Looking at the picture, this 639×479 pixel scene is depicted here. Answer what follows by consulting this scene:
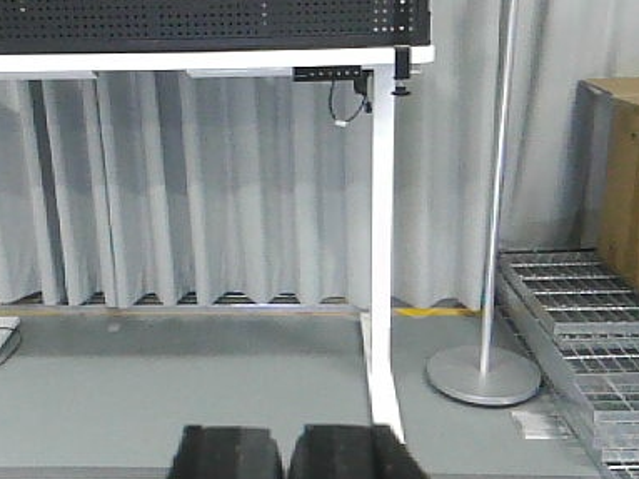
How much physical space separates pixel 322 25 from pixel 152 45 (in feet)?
1.04

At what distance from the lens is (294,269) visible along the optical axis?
8.016 feet

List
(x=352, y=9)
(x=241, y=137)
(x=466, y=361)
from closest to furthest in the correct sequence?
(x=352, y=9) < (x=466, y=361) < (x=241, y=137)

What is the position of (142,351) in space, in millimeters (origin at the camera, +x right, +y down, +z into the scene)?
(-480, 305, 2224)

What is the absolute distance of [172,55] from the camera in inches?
60.34

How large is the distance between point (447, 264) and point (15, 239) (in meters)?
1.28

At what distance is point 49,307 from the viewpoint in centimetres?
244.2

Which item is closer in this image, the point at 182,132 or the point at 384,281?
the point at 384,281

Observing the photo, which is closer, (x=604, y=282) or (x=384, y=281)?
(x=384, y=281)

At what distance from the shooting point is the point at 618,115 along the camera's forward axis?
214.3cm

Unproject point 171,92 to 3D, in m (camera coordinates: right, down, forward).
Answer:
(-0.405, -0.401, 2.262)

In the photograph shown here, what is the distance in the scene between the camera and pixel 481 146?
2.29 m

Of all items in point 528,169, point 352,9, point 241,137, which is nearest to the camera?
point 352,9

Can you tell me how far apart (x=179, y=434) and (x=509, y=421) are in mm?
746

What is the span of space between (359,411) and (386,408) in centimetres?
7.0

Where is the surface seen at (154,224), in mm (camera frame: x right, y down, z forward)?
(-472, -43, 2352)

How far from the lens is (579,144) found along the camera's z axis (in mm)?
2469

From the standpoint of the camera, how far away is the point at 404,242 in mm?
2430

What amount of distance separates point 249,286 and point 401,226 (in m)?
0.48

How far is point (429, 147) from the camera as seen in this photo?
7.558 feet

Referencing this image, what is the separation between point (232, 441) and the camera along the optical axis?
0.11 m

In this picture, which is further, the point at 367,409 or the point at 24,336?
the point at 24,336

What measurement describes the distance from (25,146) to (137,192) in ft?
1.07
